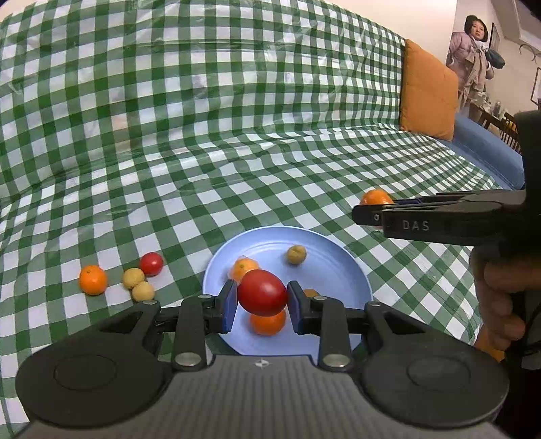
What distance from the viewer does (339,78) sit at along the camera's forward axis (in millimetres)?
667

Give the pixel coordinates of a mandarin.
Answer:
(92, 279)

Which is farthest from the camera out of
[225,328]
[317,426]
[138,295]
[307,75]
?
[307,75]

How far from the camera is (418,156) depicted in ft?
2.427

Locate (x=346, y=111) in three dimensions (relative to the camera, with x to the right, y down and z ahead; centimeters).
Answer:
(27.3, -37.4, 73.8)

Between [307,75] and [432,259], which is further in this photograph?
[307,75]

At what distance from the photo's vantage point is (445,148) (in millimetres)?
892

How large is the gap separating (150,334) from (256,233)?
10.75 inches

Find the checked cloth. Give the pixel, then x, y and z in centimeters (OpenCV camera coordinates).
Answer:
[237,169], at (-5.2, -11.0, 48.6)

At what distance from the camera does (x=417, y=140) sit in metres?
0.851

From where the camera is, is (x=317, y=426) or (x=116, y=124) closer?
(x=317, y=426)

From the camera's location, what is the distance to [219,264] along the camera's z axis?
0.302 meters

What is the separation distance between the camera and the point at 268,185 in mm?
462

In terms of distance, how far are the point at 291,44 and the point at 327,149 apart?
12.18 inches

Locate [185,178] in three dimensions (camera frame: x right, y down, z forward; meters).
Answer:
(-0.146, -0.089, 0.452)

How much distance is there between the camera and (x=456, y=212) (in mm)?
114

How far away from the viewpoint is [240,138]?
0.584 metres

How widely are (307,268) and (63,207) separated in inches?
17.06

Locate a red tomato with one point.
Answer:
[151, 263]

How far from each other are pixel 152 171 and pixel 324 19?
0.653m
